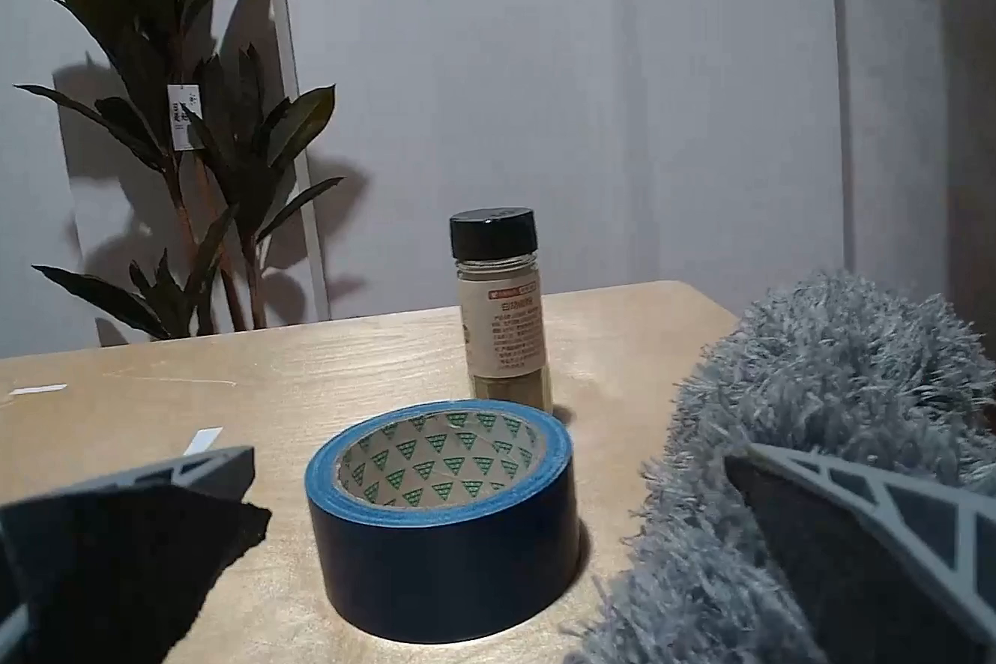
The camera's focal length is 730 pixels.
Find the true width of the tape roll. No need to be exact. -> 9 cm.
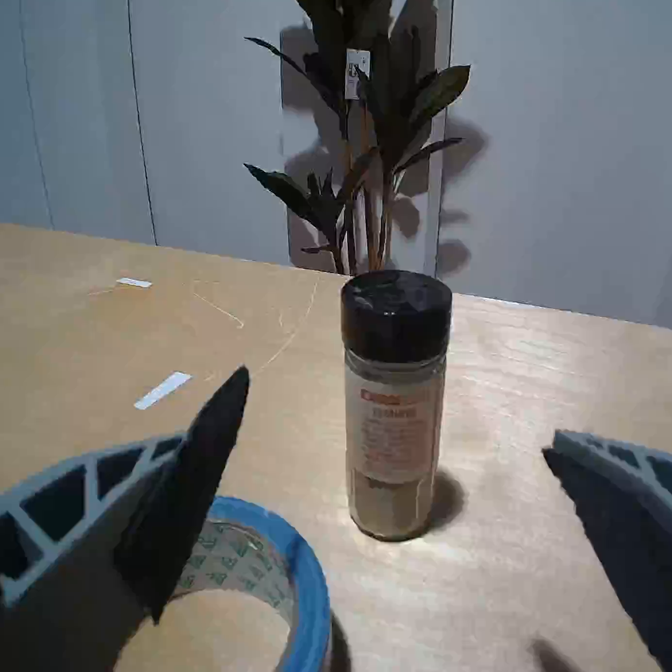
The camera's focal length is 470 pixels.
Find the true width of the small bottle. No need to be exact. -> 4 cm.
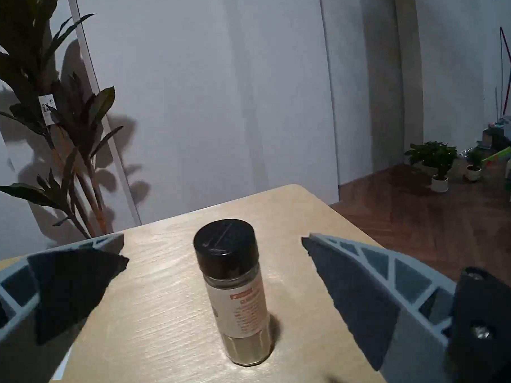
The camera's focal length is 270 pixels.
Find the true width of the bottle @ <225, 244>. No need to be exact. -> 4 cm.
